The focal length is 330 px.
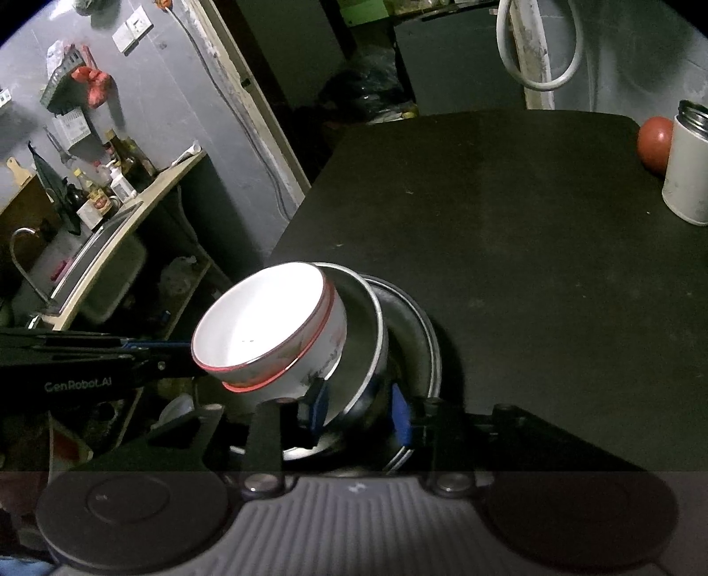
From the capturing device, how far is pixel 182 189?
41.66 inches

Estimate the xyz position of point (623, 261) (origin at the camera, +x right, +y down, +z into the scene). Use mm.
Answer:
(210, -35, 199)

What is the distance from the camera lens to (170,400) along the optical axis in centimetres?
103.1

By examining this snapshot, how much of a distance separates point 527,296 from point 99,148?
1.51m

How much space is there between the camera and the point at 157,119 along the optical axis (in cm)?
81.1

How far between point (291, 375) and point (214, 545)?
9.9 cm

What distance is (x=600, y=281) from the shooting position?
0.650ft

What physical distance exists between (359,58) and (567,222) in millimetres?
1804

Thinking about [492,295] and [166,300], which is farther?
[166,300]

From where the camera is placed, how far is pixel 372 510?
4.8 centimetres

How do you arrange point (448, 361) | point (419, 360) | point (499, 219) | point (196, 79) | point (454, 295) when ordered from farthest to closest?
1. point (196, 79)
2. point (499, 219)
3. point (454, 295)
4. point (448, 361)
5. point (419, 360)

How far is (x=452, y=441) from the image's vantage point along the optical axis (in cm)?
7.4

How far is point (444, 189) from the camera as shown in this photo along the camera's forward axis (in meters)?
0.32

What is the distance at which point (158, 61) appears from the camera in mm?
631

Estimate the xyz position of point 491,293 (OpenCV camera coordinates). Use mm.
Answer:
(97, -9, 229)

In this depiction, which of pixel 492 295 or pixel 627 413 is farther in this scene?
pixel 492 295

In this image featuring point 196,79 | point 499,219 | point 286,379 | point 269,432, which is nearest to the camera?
point 269,432

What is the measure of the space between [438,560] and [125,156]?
1.32 m

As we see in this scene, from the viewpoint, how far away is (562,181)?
27.6 centimetres

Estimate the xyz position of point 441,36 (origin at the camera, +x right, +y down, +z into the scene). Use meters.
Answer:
(0.253, -0.828, 0.739)

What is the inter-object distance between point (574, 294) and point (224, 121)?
967 millimetres

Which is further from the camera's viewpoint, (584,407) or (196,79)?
(196,79)

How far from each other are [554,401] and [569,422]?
1.7cm
